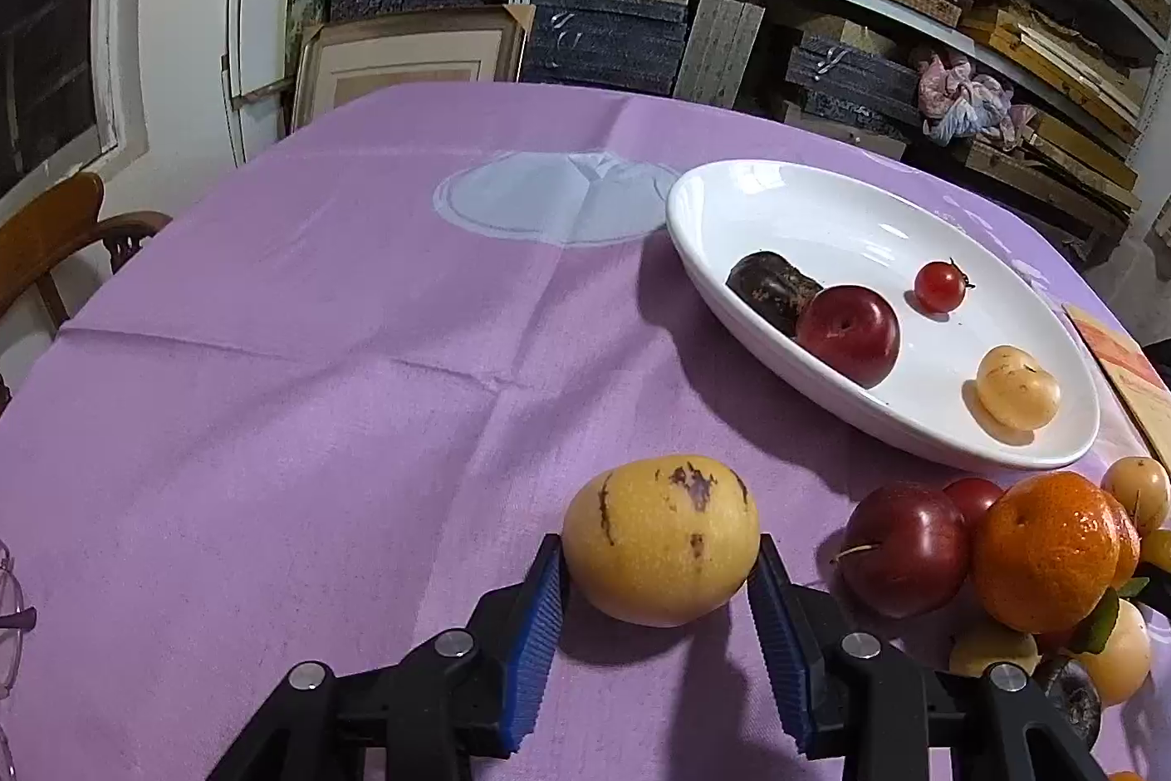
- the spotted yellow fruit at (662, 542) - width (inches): 1.7
